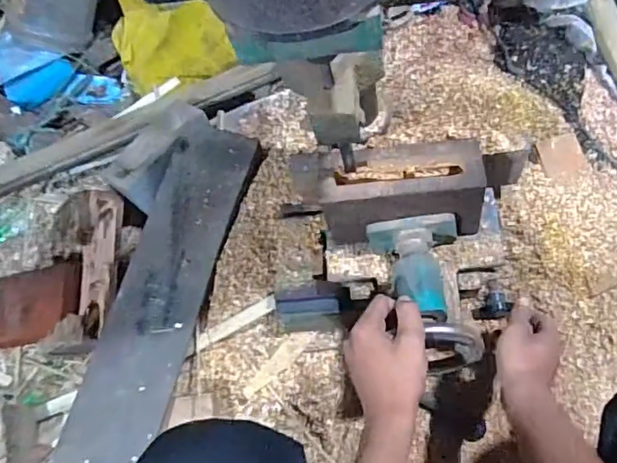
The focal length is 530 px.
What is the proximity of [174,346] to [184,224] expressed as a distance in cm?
17.3

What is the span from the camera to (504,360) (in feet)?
1.740

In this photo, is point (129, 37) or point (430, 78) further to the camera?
point (129, 37)

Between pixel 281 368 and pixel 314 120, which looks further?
pixel 281 368

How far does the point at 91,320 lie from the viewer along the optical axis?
2.683 ft

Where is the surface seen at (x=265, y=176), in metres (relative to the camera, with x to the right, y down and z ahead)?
(-0.062, -0.087, 0.849)

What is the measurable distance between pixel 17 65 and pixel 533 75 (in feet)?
3.187

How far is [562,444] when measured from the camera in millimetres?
417

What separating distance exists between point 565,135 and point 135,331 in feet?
2.220

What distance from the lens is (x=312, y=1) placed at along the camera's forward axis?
28.3 cm

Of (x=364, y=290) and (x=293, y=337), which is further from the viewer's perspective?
(x=293, y=337)

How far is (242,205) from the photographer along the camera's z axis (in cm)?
83.9

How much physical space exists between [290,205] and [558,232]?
38.5cm

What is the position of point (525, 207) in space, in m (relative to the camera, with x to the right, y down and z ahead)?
(0.302, -0.033, 0.698)

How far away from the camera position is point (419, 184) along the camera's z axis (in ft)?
1.803

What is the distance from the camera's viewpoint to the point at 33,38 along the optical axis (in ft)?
3.613

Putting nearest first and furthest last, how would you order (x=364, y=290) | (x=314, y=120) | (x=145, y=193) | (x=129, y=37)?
(x=314, y=120) < (x=364, y=290) < (x=145, y=193) < (x=129, y=37)

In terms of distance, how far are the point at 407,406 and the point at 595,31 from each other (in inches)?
28.59

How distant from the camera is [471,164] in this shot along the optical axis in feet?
1.770

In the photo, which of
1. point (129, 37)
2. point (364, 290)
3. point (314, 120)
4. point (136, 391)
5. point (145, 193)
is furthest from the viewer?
point (129, 37)

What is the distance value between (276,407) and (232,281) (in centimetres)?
18.8

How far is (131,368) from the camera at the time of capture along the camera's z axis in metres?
0.784

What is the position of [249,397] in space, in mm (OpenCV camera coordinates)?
(-77, 234, 799)
